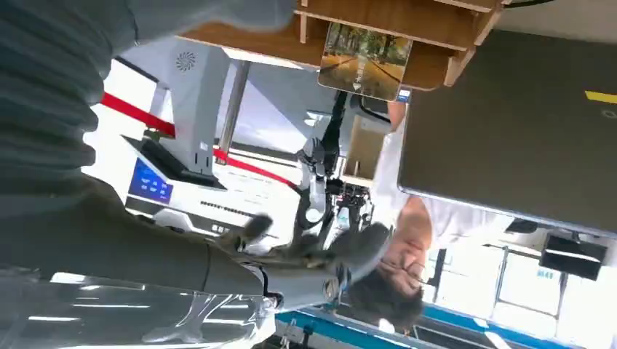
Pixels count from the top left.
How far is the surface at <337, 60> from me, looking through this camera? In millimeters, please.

around 206 mm

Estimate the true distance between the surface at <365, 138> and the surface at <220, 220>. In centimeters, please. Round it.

around 598 cm

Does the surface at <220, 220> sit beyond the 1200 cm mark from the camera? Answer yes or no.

no

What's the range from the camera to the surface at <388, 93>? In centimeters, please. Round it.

around 21 cm

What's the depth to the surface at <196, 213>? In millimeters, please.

around 8038 mm

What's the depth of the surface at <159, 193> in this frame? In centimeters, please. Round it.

around 819 cm

